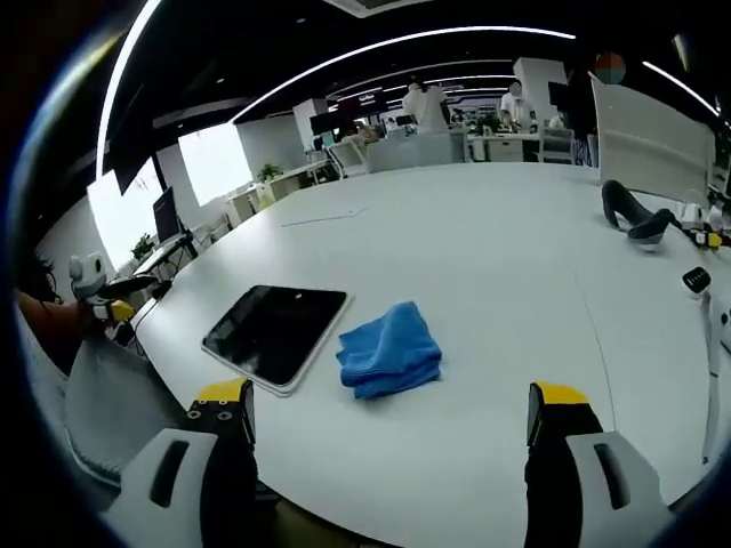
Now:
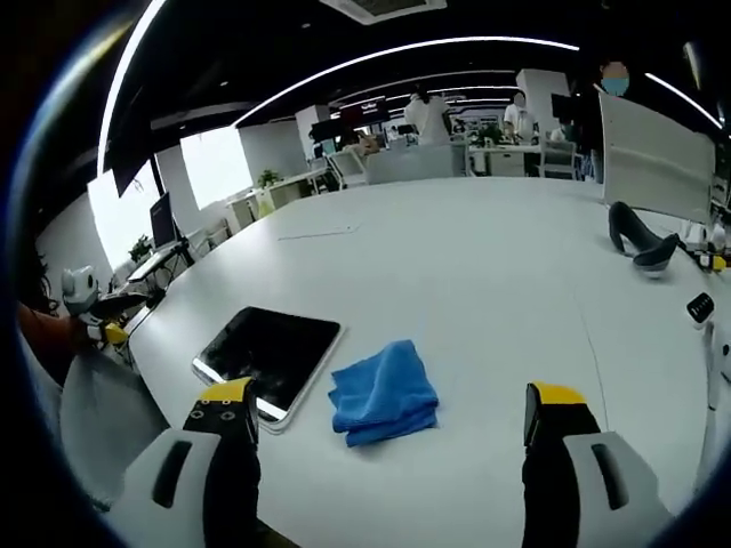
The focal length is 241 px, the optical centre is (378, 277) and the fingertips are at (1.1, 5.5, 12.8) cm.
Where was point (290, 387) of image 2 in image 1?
[298, 353]
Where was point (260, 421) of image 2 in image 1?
[269, 387]
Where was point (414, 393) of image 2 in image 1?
[417, 348]
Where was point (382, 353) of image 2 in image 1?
[386, 315]
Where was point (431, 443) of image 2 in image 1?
[436, 399]
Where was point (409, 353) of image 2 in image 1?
[412, 312]
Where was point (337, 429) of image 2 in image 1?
[345, 382]
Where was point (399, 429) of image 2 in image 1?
[404, 382]
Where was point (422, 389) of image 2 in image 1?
[425, 343]
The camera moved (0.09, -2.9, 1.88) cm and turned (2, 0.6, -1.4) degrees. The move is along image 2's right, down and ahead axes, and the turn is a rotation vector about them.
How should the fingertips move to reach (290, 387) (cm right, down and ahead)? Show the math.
In image 1: (298, 353)
Lens distortion: too large to triangulate
Depth ≈ 23.1 cm
Right of the camera ≈ -9.7 cm
Down from the camera ≈ 12.1 cm
From the fingertips = (right, down, depth) - fingertips = (-9.7, 12.1, 23.1) - (1.1, 5.5, 12.8) = (-10.8, 6.6, 10.3) cm
Would closing now pinch that exact spot? no
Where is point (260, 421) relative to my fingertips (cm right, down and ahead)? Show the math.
In image 1: (269, 387)
Lens distortion: too large to triangulate
Depth ≈ 19.4 cm
Right of the camera ≈ -12.2 cm
Down from the camera ≈ 15.0 cm
From the fingertips = (right, down, depth) - fingertips = (-12.2, 15.0, 19.4) - (1.1, 5.5, 12.8) = (-13.3, 9.5, 6.6) cm
Would closing now pinch that exact spot? no
